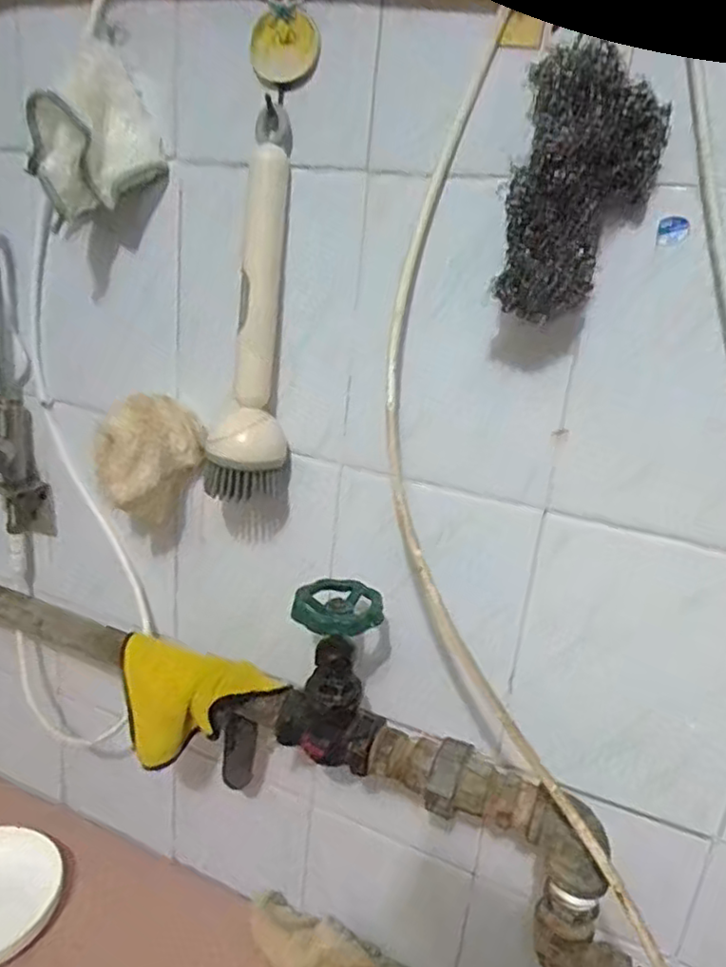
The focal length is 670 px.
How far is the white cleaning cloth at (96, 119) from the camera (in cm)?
48.3
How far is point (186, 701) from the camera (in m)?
0.51
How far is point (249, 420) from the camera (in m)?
0.45
